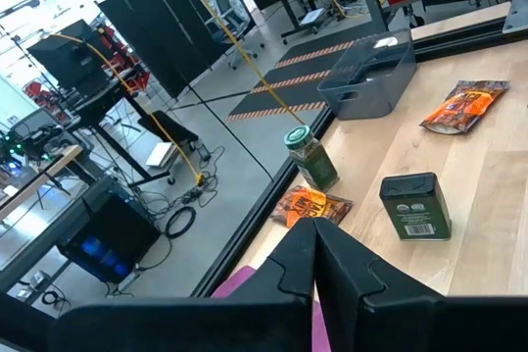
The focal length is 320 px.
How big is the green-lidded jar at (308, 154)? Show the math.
Actual size ≈ 11.5 cm
Endpoints: (293, 128), (328, 188)
Apparent size = √((328 - 293)² + (188 - 128)²) = 69 px
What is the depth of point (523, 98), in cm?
45.6
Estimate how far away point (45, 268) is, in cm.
267.9
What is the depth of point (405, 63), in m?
0.618
